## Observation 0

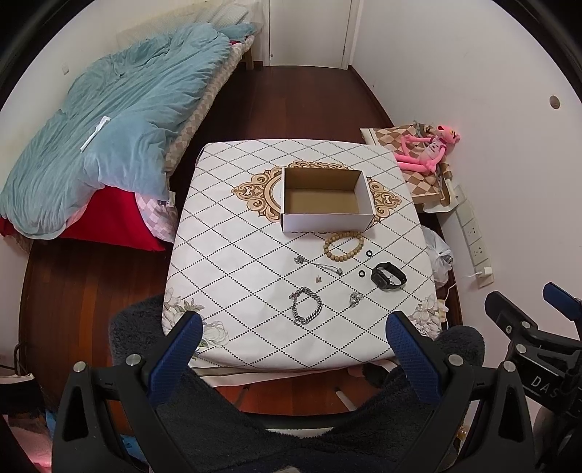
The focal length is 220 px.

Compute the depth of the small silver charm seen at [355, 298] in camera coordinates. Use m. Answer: 0.408
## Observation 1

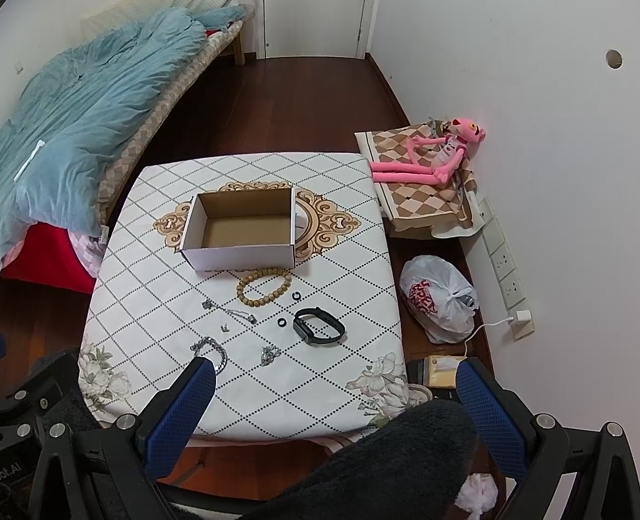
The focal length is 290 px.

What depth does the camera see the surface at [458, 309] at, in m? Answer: 0.763
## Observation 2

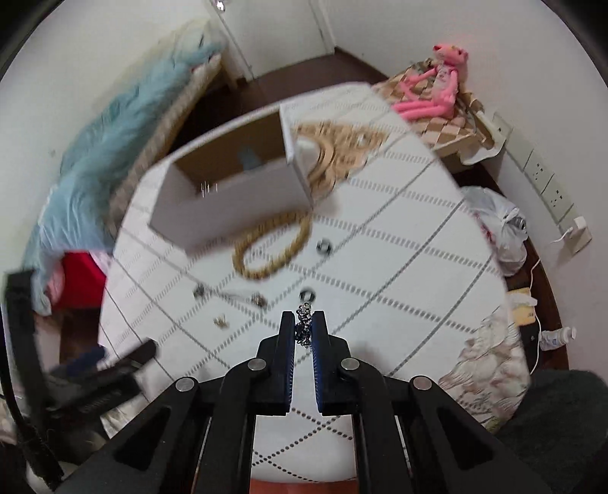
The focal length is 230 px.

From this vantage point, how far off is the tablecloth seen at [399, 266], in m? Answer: 0.192
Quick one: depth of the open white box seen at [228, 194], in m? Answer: 0.210
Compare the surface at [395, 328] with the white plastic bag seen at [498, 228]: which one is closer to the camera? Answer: surface at [395, 328]
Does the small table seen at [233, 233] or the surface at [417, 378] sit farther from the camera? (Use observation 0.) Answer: small table seen at [233, 233]
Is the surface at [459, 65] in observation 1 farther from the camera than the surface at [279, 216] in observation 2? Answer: yes
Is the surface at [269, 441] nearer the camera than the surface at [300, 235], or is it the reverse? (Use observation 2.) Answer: surface at [269, 441]
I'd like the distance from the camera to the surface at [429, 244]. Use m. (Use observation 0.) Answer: 0.799
